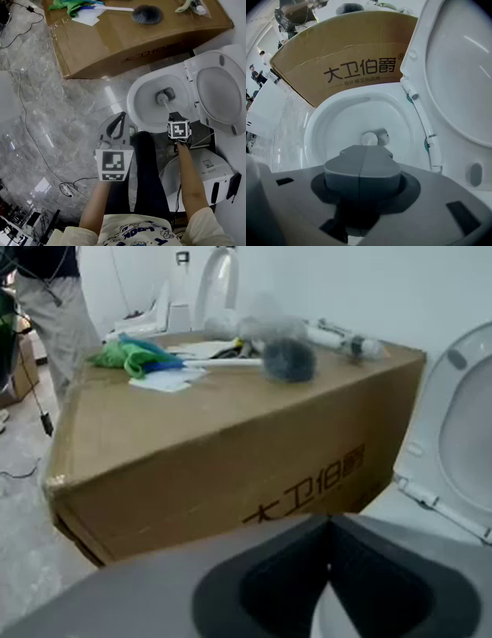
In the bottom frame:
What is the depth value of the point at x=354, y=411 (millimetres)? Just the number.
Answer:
434
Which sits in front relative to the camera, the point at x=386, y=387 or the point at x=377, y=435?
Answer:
point at x=386, y=387
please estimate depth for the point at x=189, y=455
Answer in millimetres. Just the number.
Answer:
301
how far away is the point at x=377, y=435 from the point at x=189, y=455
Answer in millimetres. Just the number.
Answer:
462
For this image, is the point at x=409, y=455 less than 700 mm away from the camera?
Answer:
Yep
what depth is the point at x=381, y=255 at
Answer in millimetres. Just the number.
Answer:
482
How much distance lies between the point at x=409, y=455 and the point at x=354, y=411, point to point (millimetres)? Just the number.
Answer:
150
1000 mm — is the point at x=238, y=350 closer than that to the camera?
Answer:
Yep
